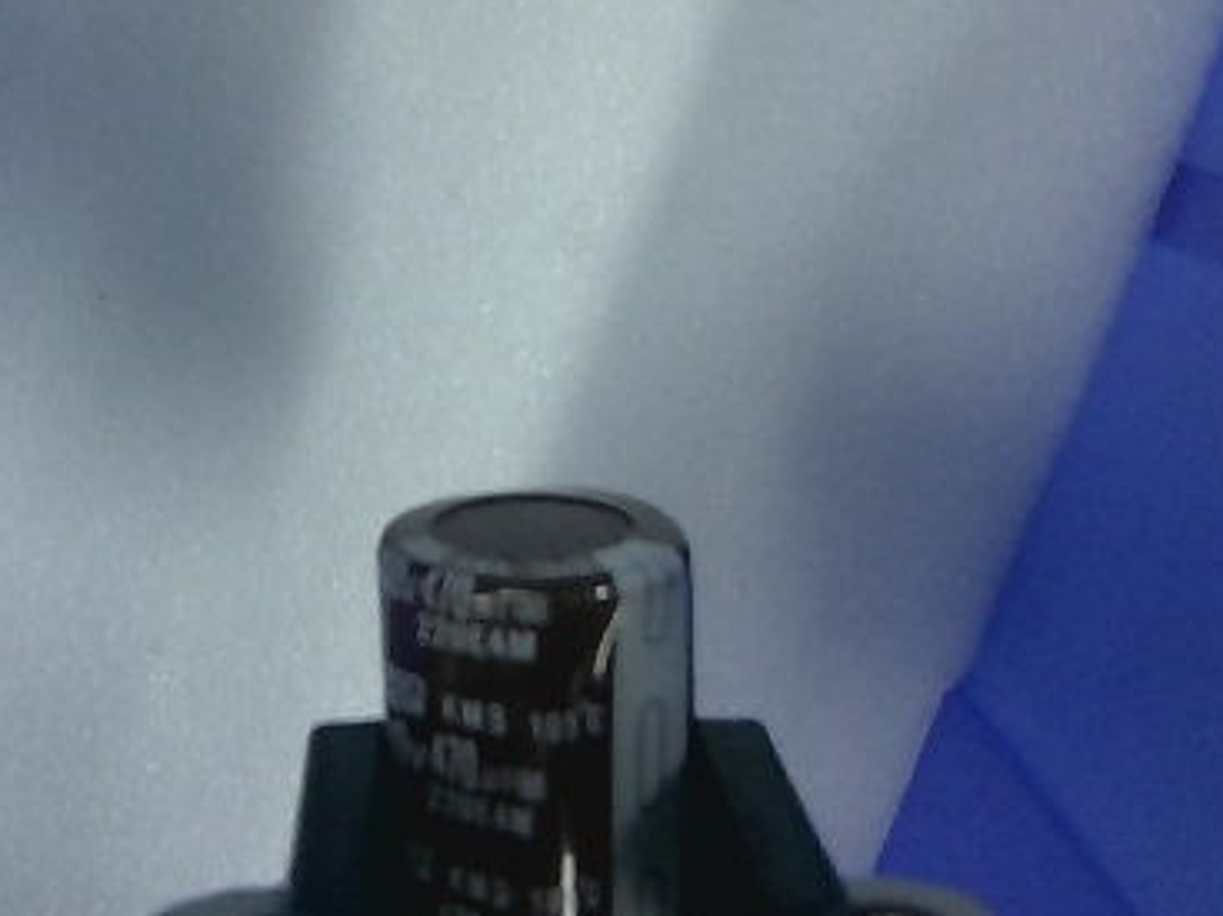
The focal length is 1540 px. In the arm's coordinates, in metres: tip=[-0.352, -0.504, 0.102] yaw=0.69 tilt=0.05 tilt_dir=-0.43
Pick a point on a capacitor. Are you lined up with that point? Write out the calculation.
Capacitor: at (534, 661)
Going straight down, the gripper lands at: (537, 815)
Error right in the image ≈ -0.002 m
Error up in the image ≈ 0.028 m
Image right, in the arm's axes = (cos(yaw), sin(yaw)) = (cos(0.69), sin(0.69)) = (0.771, 0.637)
Image up, in the arm's axes = (-sin(yaw), cos(yaw)) = (-0.637, 0.771)
Move = error right × image right + error up × image up = -0.002 × (0.771, 0.637) + 0.028 × (-0.637, 0.771) = (-0.019, 0.020) m
Target = tip + move = (-0.352, -0.504) + (-0.019, 0.020) = (-0.371, -0.484) m
Length of the move = √((-0.019)² + 0.020²) = 0.028 m
Lined up (within 0.02 m)? 0.028 ≥ 0.02, so no
